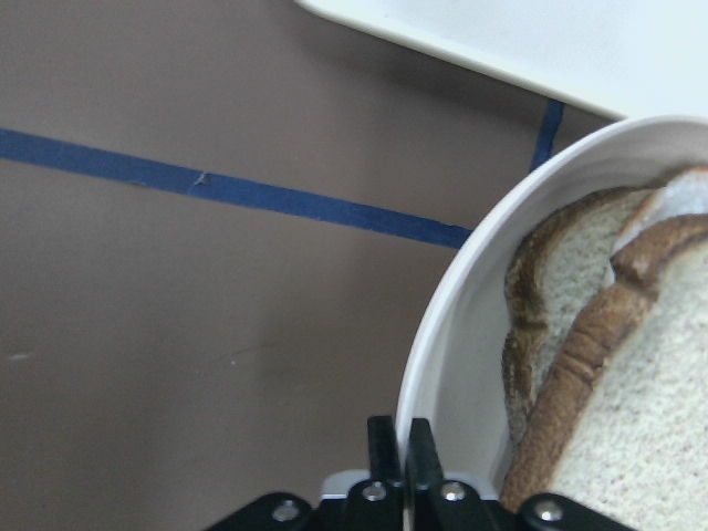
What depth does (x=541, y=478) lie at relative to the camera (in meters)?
0.148

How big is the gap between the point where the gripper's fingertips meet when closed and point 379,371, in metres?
0.065

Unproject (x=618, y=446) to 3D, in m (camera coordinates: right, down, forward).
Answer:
(0.076, 0.052, 0.148)

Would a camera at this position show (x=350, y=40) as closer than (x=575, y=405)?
No

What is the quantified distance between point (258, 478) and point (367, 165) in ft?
0.455

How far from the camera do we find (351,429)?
8.85 inches

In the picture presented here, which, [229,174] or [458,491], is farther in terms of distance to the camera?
[229,174]

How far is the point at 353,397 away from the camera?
0.222 metres

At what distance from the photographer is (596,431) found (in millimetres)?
147

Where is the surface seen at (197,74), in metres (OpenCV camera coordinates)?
(-0.057, -0.069, 0.183)

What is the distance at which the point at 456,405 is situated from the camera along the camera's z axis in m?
0.166

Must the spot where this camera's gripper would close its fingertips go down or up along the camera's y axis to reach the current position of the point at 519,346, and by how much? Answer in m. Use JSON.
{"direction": "up", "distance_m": 0.032}

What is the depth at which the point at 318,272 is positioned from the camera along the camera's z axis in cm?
20.8

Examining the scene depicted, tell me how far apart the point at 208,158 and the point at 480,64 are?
114 mm

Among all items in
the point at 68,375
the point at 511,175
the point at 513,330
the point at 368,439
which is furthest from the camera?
the point at 511,175

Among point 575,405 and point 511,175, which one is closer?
point 575,405

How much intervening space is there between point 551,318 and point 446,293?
0.034m

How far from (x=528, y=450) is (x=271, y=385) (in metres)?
0.105

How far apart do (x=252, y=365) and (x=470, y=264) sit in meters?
0.101

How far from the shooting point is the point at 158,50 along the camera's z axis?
0.584 ft

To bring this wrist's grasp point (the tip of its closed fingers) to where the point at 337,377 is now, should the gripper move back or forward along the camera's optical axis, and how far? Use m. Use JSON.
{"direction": "forward", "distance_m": 0.059}

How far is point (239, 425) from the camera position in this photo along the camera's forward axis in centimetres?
21.0

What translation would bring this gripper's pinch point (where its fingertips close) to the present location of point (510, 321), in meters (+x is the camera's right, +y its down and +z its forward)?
(0.038, -0.040, 0.008)

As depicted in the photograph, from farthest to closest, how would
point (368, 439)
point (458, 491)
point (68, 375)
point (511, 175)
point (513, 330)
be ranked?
1. point (511, 175)
2. point (68, 375)
3. point (513, 330)
4. point (368, 439)
5. point (458, 491)

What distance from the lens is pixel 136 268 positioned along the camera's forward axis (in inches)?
7.42

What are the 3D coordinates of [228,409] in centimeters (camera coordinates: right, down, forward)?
(-5.2, 5.8, 20.8)

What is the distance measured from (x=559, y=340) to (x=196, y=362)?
133mm
